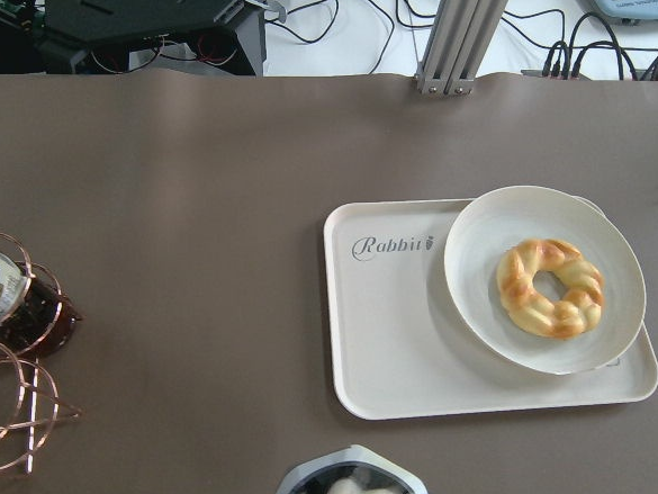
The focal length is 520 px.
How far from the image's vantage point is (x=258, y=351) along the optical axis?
1.607ft

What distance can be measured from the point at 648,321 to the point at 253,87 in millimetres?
504

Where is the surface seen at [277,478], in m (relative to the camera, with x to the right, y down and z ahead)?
(-0.044, 0.196, 0.442)

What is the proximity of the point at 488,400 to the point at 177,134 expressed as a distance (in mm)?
433

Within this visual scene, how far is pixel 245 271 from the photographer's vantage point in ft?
1.724

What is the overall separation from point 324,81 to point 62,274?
0.370 metres

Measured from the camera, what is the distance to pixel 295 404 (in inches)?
18.52

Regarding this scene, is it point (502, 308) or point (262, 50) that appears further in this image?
point (262, 50)

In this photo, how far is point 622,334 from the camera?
503 millimetres

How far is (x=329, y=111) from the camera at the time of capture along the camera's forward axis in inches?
24.57

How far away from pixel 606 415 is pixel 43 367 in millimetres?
516

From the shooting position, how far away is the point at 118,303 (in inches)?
19.76

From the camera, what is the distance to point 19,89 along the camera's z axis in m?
0.611

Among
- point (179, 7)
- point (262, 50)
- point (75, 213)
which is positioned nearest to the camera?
point (75, 213)

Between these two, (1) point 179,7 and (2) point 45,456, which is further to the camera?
(1) point 179,7

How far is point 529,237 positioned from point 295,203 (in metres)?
0.252

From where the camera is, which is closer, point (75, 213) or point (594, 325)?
point (594, 325)

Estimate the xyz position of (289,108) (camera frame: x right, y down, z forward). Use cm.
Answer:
(-4.7, -16.5, 62.3)

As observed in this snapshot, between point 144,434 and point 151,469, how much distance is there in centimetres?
3.0

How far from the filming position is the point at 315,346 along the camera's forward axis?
1.626 feet

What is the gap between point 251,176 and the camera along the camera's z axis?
1.893ft

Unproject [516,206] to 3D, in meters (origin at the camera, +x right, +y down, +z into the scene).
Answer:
(0.201, -0.043, 0.564)

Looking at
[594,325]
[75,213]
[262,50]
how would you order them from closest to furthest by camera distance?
[594,325] → [75,213] → [262,50]
